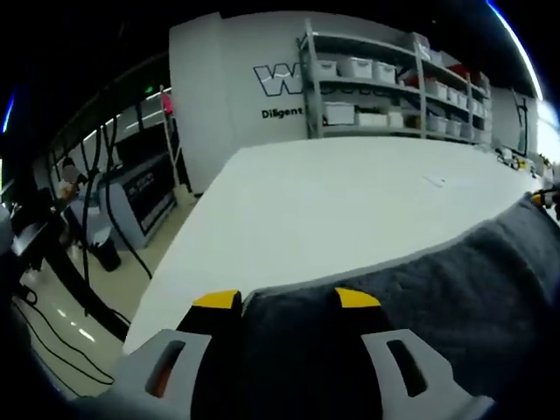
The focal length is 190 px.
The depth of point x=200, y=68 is 79 inches.
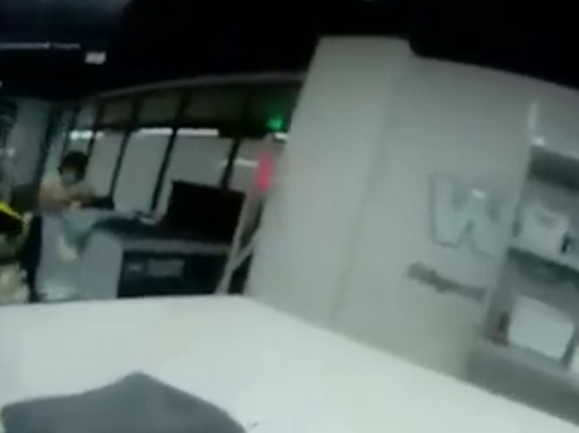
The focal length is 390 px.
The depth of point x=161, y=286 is 96 inches.
